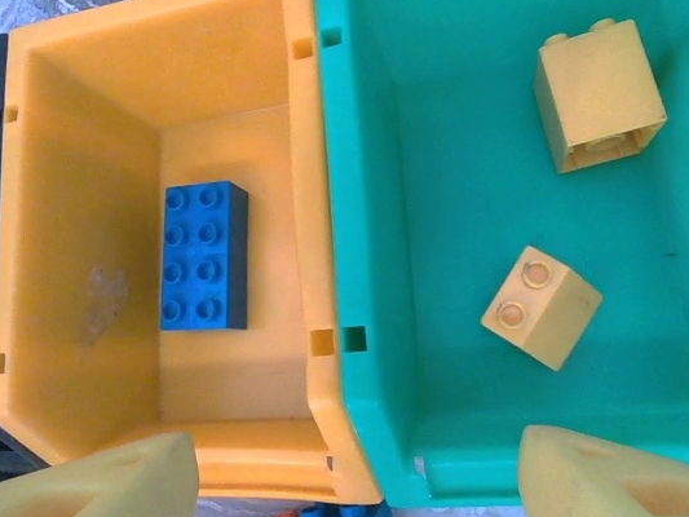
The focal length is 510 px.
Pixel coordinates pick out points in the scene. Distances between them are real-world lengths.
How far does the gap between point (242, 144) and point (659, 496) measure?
0.702ft

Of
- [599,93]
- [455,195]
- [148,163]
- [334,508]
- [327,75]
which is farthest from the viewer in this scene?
[148,163]

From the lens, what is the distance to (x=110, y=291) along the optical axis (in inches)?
8.25

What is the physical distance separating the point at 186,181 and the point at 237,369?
3.70 inches

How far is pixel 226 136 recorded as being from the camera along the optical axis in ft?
0.80

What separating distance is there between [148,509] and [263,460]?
4.08 inches

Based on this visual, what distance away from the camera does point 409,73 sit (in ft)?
0.70

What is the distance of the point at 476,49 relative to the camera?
199 mm

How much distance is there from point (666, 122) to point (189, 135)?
0.20 metres

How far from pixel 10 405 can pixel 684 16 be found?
0.25 metres

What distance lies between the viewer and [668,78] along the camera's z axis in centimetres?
17.2

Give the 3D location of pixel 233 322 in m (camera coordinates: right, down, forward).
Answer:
(-0.047, 0.027, 0.214)

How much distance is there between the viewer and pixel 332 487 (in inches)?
6.64

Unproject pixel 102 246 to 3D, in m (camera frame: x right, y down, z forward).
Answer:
(-0.100, -0.005, 0.209)

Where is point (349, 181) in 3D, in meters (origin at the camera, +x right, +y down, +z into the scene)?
(0.001, -0.021, 0.141)

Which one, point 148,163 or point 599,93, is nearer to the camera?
point 599,93

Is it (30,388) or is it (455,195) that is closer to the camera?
(30,388)

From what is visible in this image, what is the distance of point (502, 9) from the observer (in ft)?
0.58

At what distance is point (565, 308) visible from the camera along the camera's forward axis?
168mm

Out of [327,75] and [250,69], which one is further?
[250,69]

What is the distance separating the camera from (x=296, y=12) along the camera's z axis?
0.16 m

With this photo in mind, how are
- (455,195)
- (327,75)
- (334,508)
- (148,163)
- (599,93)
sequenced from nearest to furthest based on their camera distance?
(327,75)
(599,93)
(334,508)
(455,195)
(148,163)

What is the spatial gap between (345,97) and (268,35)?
0.196 feet
